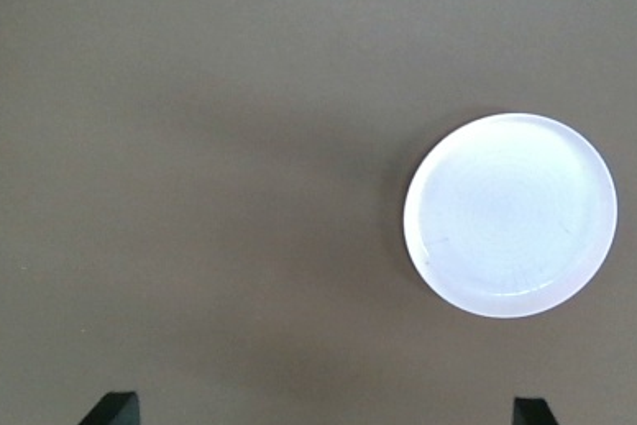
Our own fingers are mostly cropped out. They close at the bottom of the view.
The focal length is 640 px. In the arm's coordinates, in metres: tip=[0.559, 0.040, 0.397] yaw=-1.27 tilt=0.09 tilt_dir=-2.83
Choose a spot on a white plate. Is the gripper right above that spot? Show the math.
White plate: at (509, 220)
Where the gripper would land: (355, 155)
Offset right in the picture ≈ 0.135 m
Offset up in the picture ≈ -0.061 m
Picture right, in the arm's axes = (cos(yaw), sin(yaw)) = (cos(-1.27), sin(-1.27)) = (0.296, -0.955)
Picture up, in the arm's axes = (-sin(yaw), cos(yaw)) = (0.955, 0.296)
Move = offset right × picture right + offset up × picture up = 0.135 × (0.296, -0.955) + (-0.061) × (0.955, 0.296) = (-0.018, -0.147) m
Target = tip + move = (0.559, 0.040) + (-0.018, -0.147) = (0.541, -0.107) m
Distance to move = √((-0.018)² + (-0.147)²) = 0.148 m
Lined up (within 0.02 m)? 0.148 ≥ 0.02, so no
